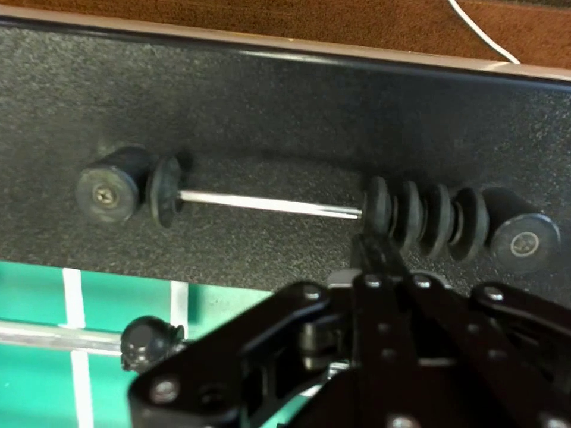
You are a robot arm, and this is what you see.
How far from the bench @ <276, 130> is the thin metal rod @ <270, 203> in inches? 1.3 in
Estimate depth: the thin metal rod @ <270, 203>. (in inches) 7.7 in
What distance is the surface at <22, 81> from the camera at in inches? 7.5 in
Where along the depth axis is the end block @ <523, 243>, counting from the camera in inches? 6.8 in
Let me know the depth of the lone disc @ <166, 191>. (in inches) 6.8 in
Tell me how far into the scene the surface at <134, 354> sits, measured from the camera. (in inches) 10.3 in
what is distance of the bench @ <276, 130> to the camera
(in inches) 7.6 in
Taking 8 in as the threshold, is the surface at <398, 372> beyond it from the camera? Nope
